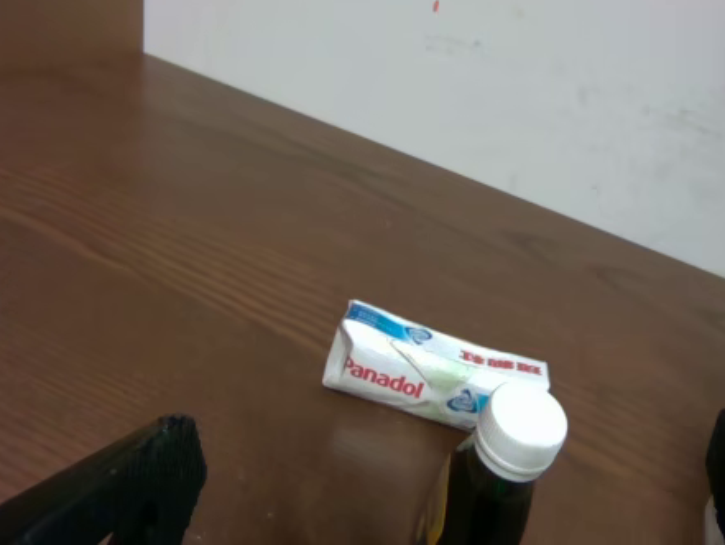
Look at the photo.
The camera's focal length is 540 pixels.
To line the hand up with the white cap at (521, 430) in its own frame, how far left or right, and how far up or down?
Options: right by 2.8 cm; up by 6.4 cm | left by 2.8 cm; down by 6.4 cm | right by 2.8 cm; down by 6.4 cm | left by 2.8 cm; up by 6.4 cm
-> right by 2.8 cm; down by 6.4 cm
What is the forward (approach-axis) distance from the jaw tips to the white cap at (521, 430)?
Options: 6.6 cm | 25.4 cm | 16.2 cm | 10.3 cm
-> 6.6 cm
